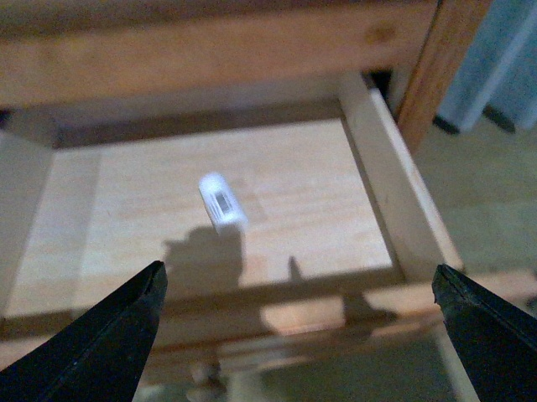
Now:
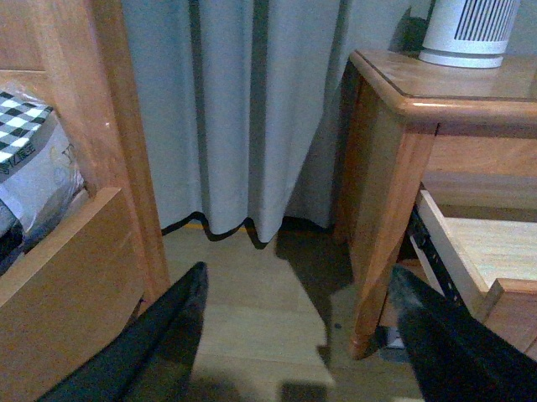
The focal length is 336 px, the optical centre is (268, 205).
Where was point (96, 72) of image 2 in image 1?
out of view
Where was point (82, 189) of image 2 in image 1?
out of view
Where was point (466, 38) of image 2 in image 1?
out of view
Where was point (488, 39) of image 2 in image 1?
out of view
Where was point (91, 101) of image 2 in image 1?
out of view
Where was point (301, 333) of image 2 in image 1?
hidden
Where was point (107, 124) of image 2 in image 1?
out of view
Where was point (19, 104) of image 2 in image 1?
out of view
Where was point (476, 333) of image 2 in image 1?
on the gripper
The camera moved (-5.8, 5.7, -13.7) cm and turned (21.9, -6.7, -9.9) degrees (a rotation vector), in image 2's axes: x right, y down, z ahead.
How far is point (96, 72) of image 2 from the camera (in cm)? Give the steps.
Same point in image 1: out of view, so can't triangulate
Depth: about 33.0 cm
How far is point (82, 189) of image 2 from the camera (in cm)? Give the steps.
Same point in image 1: out of view, so can't triangulate
Depth: about 38.0 cm
